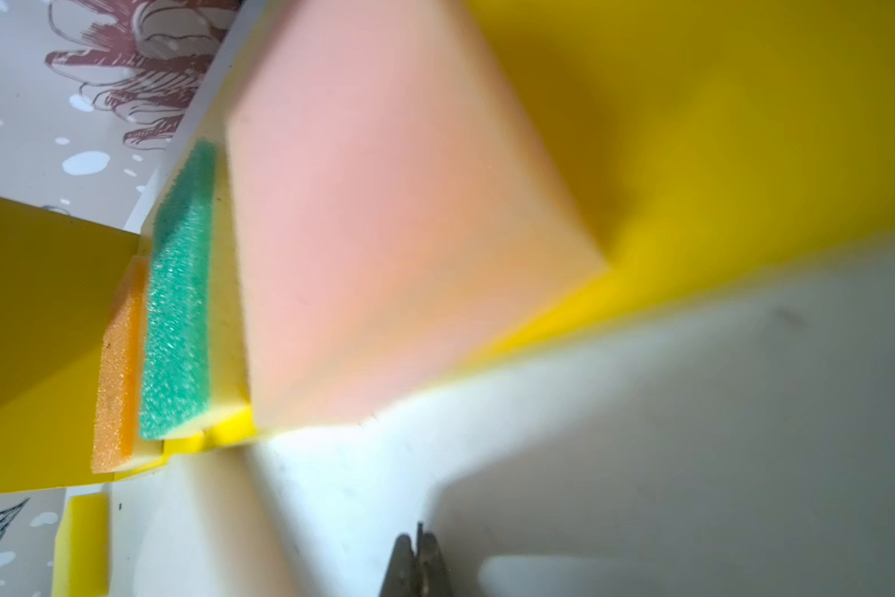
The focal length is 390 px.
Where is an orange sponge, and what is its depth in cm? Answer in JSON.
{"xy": [122, 450], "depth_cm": 20.8}
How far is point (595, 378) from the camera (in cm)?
7.7
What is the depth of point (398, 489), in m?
0.11
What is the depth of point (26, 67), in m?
0.34
